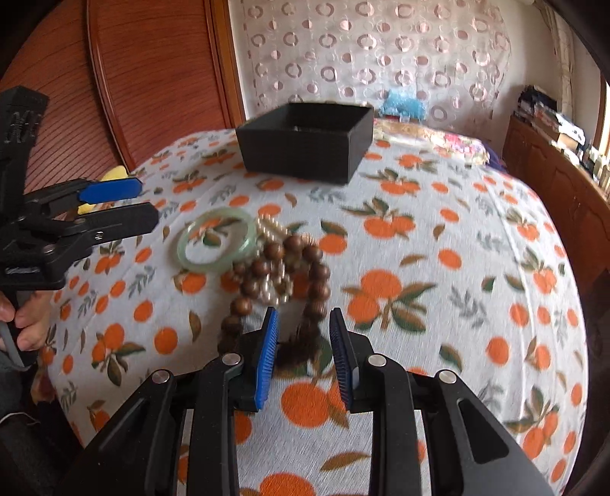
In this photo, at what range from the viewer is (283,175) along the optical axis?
248 mm

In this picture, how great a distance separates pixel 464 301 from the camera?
0.132m

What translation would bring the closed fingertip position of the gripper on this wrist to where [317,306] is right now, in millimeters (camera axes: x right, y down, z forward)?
(7, -8, 5)

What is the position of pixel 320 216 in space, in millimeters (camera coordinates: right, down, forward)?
(14, -35, 198)

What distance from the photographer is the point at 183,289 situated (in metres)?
0.159

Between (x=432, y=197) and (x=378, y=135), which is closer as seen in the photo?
(x=432, y=197)

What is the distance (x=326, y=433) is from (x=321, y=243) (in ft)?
0.425

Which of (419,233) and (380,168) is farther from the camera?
(380,168)

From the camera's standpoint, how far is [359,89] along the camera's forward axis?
1554 millimetres

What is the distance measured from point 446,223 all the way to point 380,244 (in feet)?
0.239

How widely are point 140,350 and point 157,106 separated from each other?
42.11 inches

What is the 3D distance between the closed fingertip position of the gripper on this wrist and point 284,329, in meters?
0.015

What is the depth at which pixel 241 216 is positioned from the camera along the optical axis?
0.672ft

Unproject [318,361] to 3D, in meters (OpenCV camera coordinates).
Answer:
(0.008, 0.057, 0.121)

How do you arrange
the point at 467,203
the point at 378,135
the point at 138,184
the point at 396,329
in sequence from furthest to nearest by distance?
the point at 378,135
the point at 467,203
the point at 138,184
the point at 396,329

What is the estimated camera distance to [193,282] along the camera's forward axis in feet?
0.534

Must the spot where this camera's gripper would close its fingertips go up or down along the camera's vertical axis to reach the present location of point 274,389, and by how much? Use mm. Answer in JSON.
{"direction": "down", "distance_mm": 35}

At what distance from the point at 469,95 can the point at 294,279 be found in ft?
6.868

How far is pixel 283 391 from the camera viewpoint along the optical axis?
0.363ft

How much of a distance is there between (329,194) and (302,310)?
12.2 centimetres

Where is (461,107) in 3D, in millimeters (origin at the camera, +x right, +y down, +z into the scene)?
(1263, -1200, 1268)

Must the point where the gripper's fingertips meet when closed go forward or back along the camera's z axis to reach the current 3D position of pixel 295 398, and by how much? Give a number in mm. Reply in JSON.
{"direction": "back", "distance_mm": 21}

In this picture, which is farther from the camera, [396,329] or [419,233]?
[419,233]

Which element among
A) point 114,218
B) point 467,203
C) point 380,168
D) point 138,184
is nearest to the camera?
point 114,218

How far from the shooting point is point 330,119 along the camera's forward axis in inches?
11.07

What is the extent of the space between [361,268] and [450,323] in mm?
72

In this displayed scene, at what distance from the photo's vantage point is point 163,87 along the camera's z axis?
697 mm
